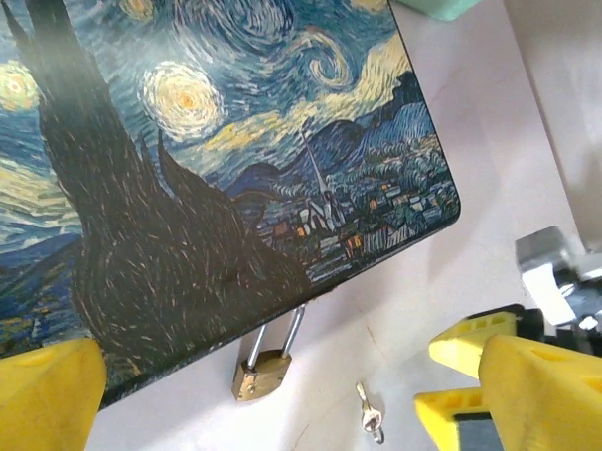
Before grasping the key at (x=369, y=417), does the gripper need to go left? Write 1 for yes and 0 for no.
0

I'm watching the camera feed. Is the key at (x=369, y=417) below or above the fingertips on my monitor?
Below

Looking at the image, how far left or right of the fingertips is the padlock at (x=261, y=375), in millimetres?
Left: 14 millimetres

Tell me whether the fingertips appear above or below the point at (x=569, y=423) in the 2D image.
Above

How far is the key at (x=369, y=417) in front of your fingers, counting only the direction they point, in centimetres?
11.4 centimetres

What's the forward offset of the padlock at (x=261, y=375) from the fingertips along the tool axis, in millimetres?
80 millimetres

